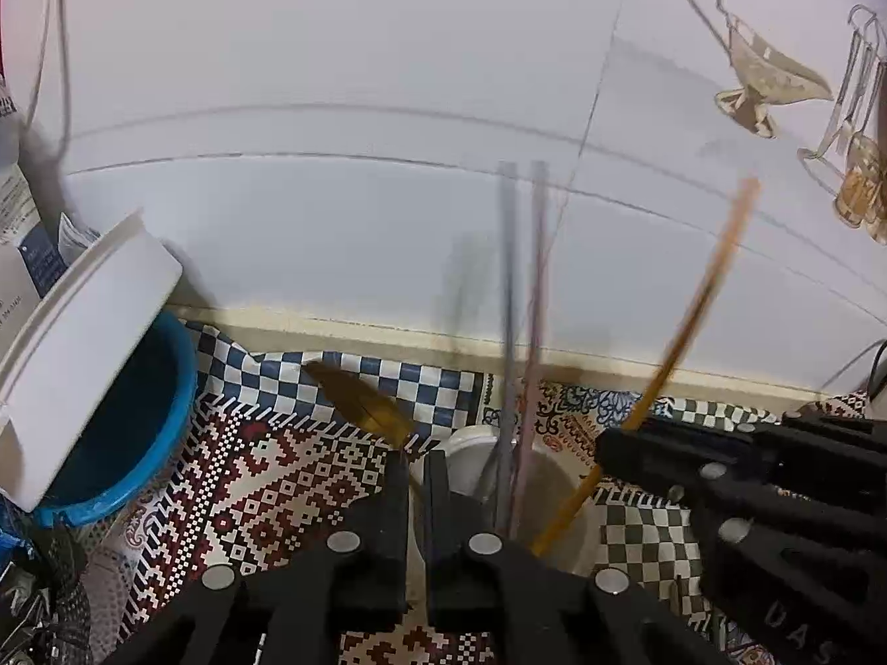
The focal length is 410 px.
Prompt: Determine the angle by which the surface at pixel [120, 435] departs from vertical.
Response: approx. 88°

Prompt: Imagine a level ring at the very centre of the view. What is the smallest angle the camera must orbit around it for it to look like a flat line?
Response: approx. 44°

